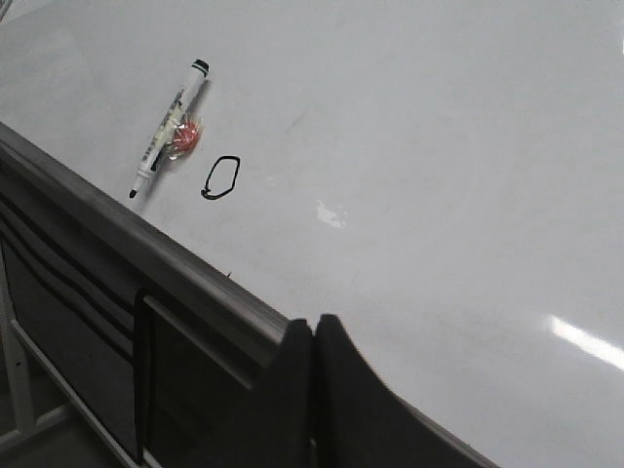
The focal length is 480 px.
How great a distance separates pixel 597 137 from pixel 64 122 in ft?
1.703

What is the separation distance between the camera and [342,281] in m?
0.330

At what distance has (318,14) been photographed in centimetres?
40.4

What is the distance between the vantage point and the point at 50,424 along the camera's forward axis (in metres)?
1.127

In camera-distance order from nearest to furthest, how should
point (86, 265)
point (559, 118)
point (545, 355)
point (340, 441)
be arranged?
point (340, 441)
point (545, 355)
point (559, 118)
point (86, 265)

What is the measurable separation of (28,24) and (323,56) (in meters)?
0.477

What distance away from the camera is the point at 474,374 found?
27.4 cm

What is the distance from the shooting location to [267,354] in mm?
346

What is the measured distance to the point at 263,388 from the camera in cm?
8.2

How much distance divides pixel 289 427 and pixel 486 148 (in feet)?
0.901

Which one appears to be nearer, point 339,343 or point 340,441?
point 340,441

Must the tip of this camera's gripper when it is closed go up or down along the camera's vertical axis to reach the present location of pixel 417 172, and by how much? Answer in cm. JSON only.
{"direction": "up", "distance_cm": 6.7}

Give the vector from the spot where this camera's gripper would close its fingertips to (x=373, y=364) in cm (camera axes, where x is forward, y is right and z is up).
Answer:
(18.7, 3.6, -5.8)

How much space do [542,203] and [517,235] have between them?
0.024 meters

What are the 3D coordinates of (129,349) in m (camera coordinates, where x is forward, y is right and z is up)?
(0.579, -0.225, -0.152)

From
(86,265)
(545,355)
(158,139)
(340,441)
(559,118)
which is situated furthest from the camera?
(86,265)

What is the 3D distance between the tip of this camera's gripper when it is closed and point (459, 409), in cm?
19.1

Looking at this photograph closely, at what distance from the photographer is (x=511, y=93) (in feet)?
1.015

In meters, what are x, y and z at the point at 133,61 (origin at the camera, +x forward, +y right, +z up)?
(0.508, -0.193, 0.171)

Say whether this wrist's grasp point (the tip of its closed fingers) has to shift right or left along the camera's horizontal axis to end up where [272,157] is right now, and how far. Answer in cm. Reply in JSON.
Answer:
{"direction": "left", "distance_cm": 3.6}

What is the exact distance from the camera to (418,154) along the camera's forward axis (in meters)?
0.328

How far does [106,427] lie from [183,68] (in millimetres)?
551

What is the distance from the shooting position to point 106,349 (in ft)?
2.043

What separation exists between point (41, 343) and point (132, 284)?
1.327 feet

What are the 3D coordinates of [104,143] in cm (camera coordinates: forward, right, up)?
(49.6, -21.8, 8.3)

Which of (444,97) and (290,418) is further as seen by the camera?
(444,97)

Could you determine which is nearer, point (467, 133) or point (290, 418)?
point (290, 418)
